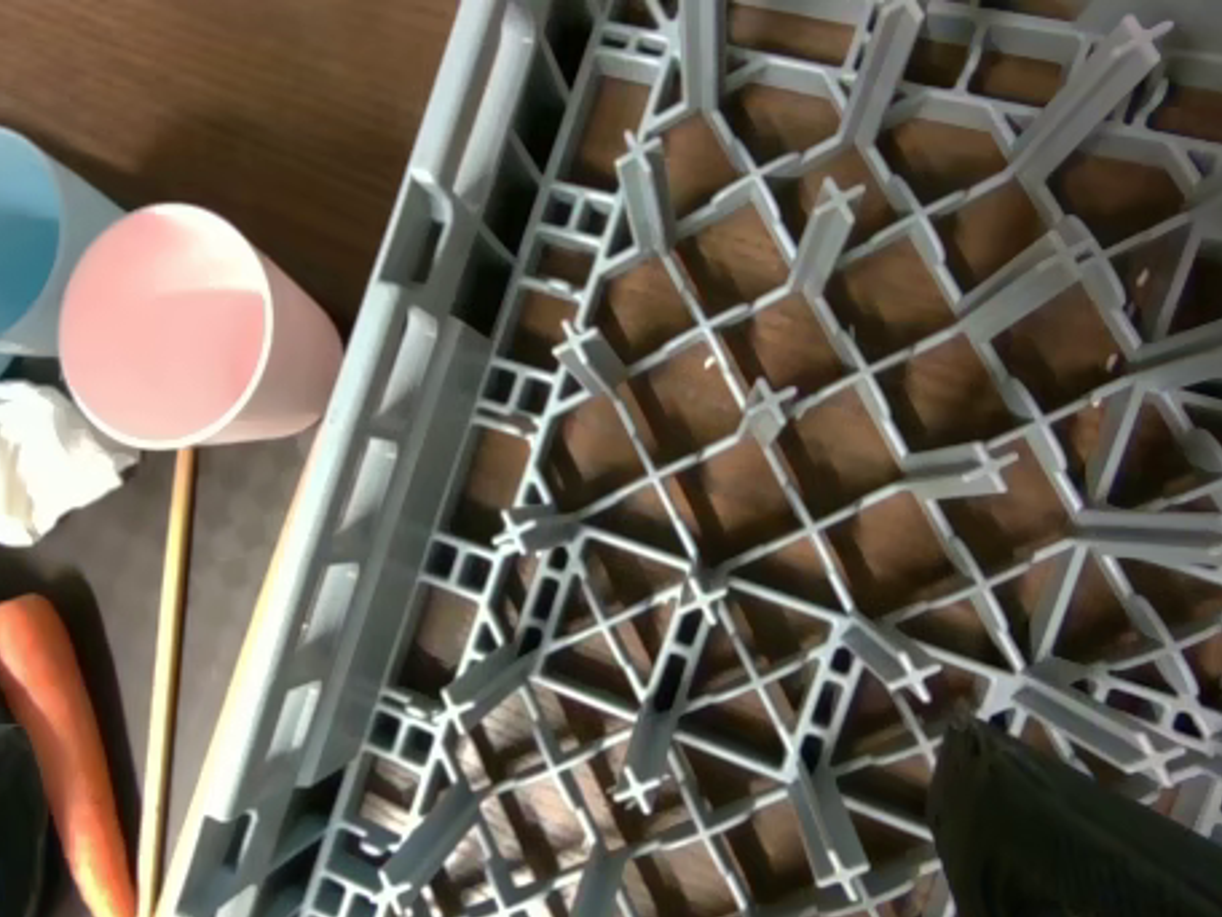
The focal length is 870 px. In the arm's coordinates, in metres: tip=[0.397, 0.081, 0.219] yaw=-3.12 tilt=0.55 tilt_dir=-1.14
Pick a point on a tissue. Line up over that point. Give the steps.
Tissue: pixel (20, 465)
Spot straight below the gripper: (640, 619)
Gap right in the picture ≈ -0.245 m
Gap up in the picture ≈ 0.056 m
Picture right, in the arm's axes = (cos(yaw), sin(yaw)) = (cos(-3.12), sin(-3.12)) = (-1.000, -0.022)
Picture up, in the arm's axes = (-sin(yaw), cos(yaw)) = (0.022, -1.000)
Move = gap right · picture right + gap up · picture up = -0.245 · (-1.000, -0.022) + 0.056 · (0.022, -1.000) = (0.246, -0.051) m
Goal = tip + move = (0.397, 0.081) + (0.246, -0.051) = (0.643, 0.030) m
Length of the move = √(0.246² + (-0.051)²) = 0.251 m
Lined up to begin with (within 0.02 m)? 0.251 ≥ 0.02, so no
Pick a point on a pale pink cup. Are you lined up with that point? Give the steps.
Pale pink cup: pixel (196, 339)
Spot straight below the gripper: (640, 619)
Gap right in the picture ≈ -0.155 m
Gap up in the picture ≈ 0.099 m
Picture right, in the arm's axes = (cos(yaw), sin(yaw)) = (cos(-3.12), sin(-3.12)) = (-1.000, -0.022)
Picture up, in the arm's axes = (-sin(yaw), cos(yaw)) = (0.022, -1.000)
Move = gap right · picture right + gap up · picture up = -0.155 · (-1.000, -0.022) + 0.099 · (0.022, -1.000) = (0.157, -0.096) m
Goal = tip + move = (0.397, 0.081) + (0.157, -0.096) = (0.554, -0.015) m
Length of the move = √(0.157² + (-0.096)²) = 0.184 m
Lined up (within 0.02 m)? 0.184 ≥ 0.02, so no
